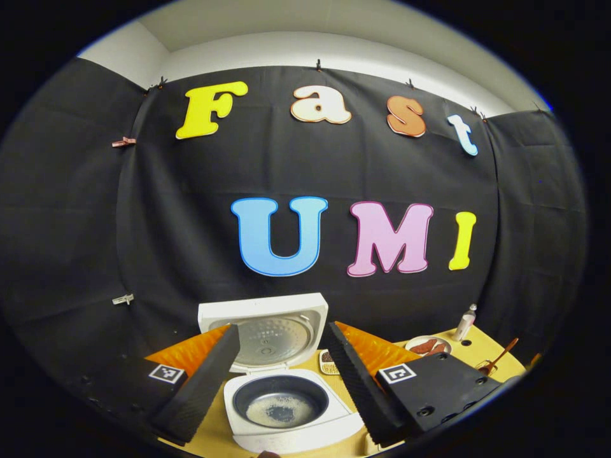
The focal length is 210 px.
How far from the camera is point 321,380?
35.1 cm

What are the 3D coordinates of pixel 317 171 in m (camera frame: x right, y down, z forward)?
(0.047, -0.226, 0.681)

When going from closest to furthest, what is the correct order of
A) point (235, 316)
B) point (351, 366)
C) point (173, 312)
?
1. point (351, 366)
2. point (235, 316)
3. point (173, 312)

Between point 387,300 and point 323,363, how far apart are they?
367mm

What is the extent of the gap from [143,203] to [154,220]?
0.10 metres

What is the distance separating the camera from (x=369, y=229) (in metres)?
0.70

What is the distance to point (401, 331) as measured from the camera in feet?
2.40

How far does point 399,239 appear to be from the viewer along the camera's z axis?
704mm

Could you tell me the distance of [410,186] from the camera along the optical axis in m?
0.69

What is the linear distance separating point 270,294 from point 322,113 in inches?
31.59

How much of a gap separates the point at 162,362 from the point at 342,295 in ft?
2.33

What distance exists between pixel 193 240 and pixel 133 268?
0.31m

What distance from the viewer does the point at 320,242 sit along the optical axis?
2.297 ft

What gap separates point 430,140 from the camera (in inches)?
27.18

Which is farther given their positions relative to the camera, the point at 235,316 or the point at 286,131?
the point at 286,131

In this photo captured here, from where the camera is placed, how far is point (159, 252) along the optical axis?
0.64 meters

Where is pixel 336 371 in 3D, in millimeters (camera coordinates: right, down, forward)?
(123, 529, 513)

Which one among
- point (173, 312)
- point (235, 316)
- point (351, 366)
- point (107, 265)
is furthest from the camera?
point (173, 312)

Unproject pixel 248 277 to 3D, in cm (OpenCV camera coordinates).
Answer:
(-20.4, 20.2, 69.8)

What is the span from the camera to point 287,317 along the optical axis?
336mm

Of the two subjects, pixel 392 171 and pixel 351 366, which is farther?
pixel 392 171

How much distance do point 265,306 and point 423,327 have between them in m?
0.85
